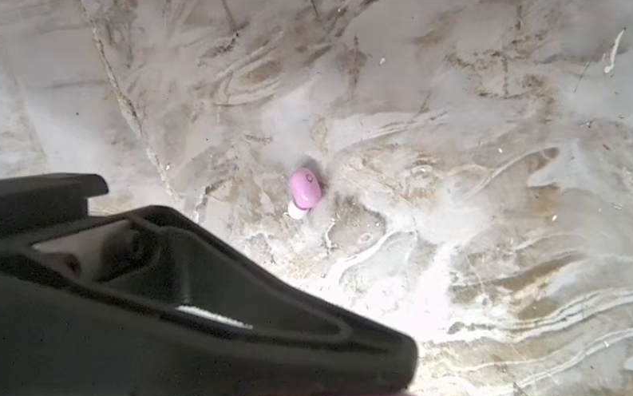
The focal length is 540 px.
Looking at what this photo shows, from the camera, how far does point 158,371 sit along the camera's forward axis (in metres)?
0.090

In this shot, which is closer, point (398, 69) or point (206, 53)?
point (398, 69)

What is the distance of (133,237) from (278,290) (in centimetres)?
3.7

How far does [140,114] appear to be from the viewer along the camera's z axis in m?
0.356

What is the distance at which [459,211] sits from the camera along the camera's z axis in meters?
0.281

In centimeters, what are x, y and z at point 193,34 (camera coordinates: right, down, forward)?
(-7.6, -9.5, 33.3)

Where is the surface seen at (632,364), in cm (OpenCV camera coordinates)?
(15.3, 7.5, 25.7)

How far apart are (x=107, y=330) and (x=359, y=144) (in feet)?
0.731

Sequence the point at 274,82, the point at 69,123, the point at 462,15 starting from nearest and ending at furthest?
the point at 462,15
the point at 274,82
the point at 69,123

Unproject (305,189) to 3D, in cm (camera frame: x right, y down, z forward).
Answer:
(-0.6, -0.5, 30.2)

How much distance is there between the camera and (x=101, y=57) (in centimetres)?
36.3

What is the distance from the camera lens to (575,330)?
265mm

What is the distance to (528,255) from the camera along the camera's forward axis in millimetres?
270

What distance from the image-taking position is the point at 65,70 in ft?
1.236

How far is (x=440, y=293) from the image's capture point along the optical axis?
29.0cm

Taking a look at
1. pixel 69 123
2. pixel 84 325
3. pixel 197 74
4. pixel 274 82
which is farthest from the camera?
pixel 69 123

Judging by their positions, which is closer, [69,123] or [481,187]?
[481,187]

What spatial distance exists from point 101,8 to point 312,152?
6.95 inches

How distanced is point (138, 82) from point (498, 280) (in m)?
0.251

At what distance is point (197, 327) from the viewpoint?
94mm

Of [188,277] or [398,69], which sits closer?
[188,277]

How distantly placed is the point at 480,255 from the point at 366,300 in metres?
0.069

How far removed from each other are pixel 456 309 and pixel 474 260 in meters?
0.027
